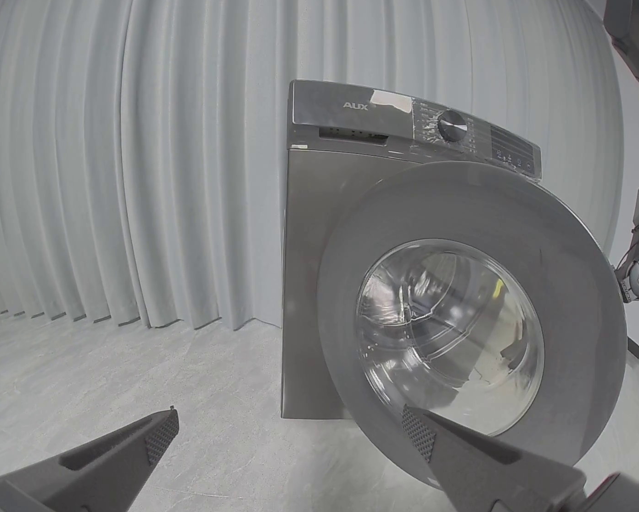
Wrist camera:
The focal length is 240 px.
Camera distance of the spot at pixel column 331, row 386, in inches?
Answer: Approx. 22.7 inches
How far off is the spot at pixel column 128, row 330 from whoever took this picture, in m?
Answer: Approx. 0.913 metres
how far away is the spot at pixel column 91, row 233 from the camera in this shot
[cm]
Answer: Approx. 80.2 centimetres
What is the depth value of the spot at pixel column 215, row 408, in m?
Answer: Approx. 0.618 metres
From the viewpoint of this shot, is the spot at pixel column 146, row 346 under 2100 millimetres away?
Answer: Yes
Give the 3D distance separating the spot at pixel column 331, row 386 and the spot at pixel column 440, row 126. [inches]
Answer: Approx. 25.1 inches
